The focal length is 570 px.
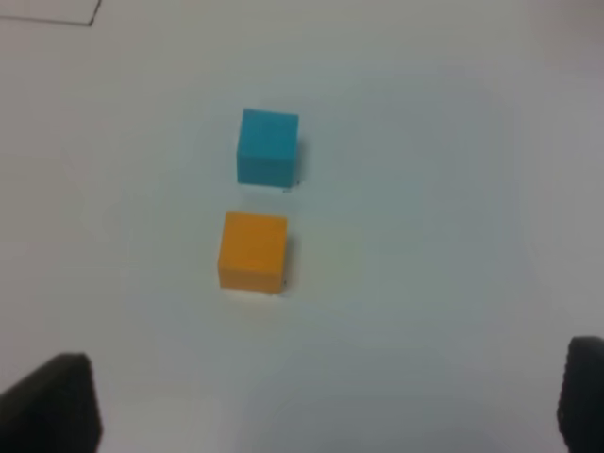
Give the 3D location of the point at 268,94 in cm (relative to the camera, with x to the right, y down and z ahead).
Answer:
(-2.6, -11.1, 46.7)

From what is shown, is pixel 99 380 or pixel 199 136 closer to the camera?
pixel 99 380

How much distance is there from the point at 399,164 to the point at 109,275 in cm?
22.7

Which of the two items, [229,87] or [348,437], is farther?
[229,87]

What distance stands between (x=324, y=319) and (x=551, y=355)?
0.484 feet

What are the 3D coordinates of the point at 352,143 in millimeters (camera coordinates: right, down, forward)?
(41, -68, 447)

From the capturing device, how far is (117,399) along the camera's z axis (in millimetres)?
342

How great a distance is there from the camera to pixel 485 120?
46.5 cm

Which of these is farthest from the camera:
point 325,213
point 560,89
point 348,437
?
point 560,89

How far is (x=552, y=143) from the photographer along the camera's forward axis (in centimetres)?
45.6

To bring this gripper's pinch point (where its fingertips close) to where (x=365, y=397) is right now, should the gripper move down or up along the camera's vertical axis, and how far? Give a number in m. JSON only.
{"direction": "down", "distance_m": 0.072}

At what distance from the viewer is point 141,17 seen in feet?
1.653

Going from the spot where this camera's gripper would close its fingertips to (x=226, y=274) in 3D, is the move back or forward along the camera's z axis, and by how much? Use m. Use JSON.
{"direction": "forward", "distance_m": 0.236}

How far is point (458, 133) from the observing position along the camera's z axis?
18.00 inches

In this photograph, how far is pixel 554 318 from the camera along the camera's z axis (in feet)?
1.253

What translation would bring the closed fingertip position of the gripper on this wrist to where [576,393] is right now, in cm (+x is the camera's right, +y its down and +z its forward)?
(5.0, 0.1, -0.7)

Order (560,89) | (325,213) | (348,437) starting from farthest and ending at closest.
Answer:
(560,89) → (325,213) → (348,437)

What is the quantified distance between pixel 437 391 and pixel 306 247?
0.127 metres

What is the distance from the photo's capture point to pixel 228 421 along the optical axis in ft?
1.114

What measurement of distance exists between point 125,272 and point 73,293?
35mm

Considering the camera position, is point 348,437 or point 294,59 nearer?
point 348,437

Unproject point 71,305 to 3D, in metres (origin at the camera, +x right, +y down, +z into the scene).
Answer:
(-0.147, 0.048, 0.370)

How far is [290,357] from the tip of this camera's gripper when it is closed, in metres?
0.246

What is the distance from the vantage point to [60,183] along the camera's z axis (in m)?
0.415

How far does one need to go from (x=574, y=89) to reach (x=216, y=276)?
34.2 cm

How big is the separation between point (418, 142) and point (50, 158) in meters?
0.280

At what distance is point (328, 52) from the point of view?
1.626 feet
